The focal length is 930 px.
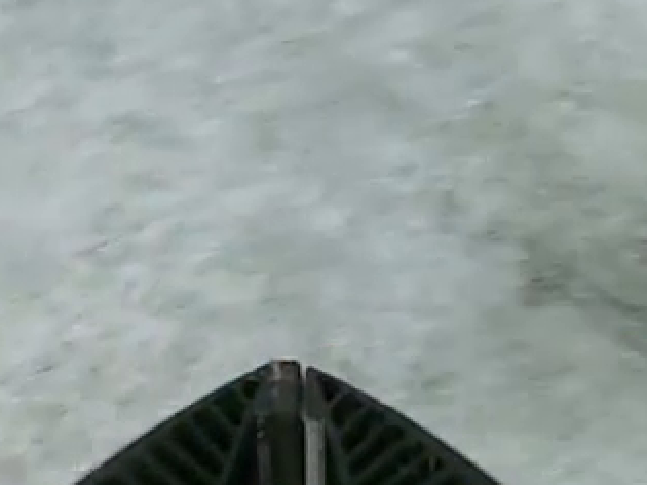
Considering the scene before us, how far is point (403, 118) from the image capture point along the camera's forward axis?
0.573 ft

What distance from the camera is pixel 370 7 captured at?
0.562 ft

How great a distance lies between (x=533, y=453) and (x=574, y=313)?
0.029 meters

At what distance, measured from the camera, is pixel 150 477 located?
0.338ft

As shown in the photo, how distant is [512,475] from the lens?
185 millimetres

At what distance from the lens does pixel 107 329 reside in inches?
7.39

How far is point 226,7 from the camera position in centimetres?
17.4

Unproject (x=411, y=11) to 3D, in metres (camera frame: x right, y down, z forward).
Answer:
(0.016, -0.043, 0.171)

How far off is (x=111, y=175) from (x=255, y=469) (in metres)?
0.084

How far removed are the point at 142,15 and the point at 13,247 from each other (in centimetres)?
5.3

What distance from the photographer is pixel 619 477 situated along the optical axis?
7.22 inches

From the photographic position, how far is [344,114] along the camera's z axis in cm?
17.6

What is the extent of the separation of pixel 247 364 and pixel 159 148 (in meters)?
0.046

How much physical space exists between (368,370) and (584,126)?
6.2 cm

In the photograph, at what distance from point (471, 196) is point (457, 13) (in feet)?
0.112

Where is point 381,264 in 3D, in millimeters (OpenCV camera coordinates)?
(11, 4, 180)

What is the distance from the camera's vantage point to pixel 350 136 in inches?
6.94

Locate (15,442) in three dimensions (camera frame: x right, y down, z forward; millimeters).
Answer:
(-63, 41, 194)
